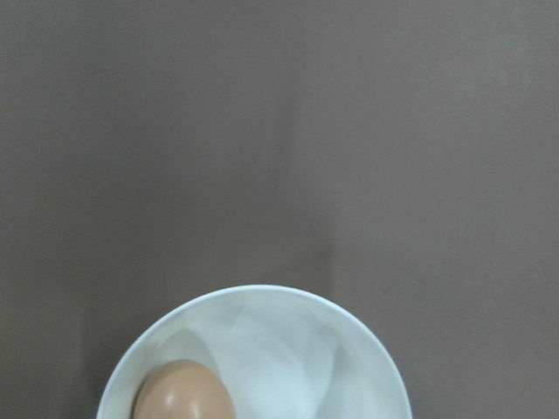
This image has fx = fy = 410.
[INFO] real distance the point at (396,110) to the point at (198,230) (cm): 12
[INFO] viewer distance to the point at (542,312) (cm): 21
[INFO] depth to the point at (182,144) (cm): 20
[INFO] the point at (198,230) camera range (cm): 20
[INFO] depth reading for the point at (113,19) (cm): 20
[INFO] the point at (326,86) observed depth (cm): 20
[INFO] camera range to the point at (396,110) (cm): 21
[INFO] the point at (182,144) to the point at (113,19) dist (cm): 7
